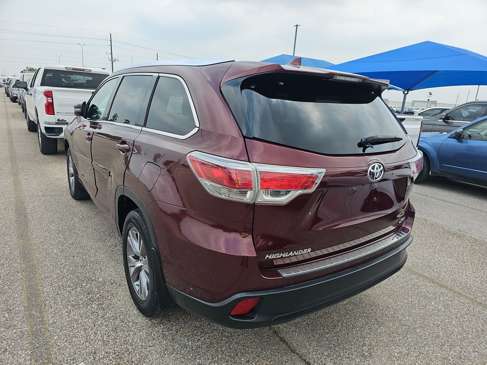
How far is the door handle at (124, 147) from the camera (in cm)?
224.2
